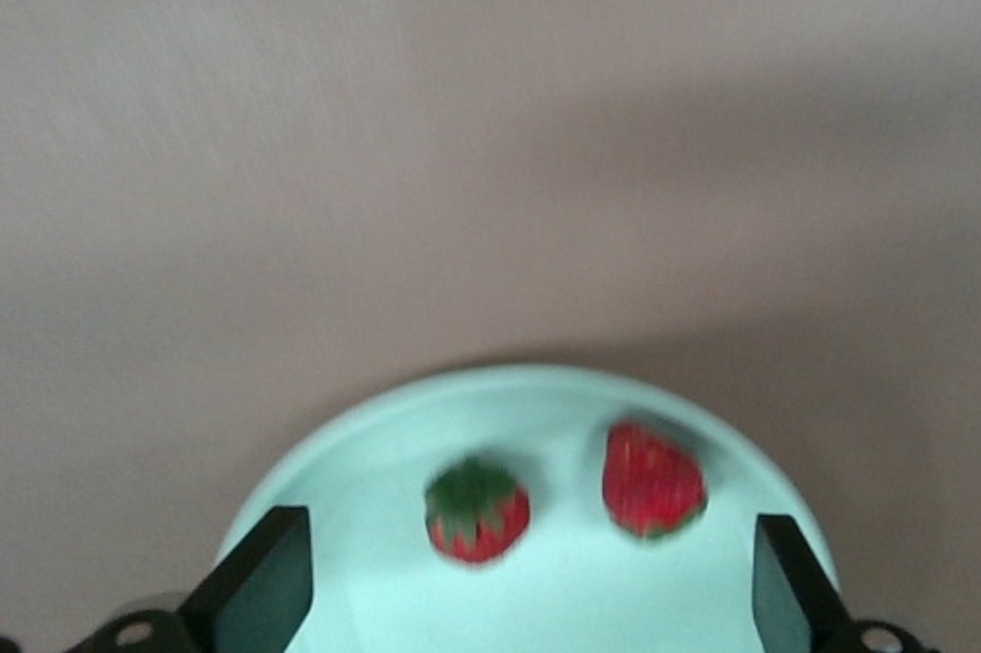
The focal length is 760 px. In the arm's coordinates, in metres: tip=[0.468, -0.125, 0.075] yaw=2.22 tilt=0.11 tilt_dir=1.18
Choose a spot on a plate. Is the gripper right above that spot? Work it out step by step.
Plate: pixel (362, 652)
Spot straight below the gripper: (534, 425)
Gap right in the image ≈ -0.062 m
Gap up in the image ≈ -0.083 m
Image right, in the arm's axes = (cos(yaw), sin(yaw)) = (cos(2.22), sin(2.22)) = (-0.605, 0.797)
Image up, in the arm's axes = (-sin(yaw), cos(yaw)) = (-0.797, -0.605)
Move = gap right × image right + gap up × image up = -0.062 × (-0.605, 0.797) + (-0.083) × (-0.797, -0.605) = (0.104, 0.001) m
Goal = tip + move = (0.468, -0.125) + (0.104, 0.001) = (0.572, -0.124) m
Length of the move = √(0.104² + 0.001²) = 0.104 m
Lined up (within 0.02 m)? 0.104 ≥ 0.02, so no
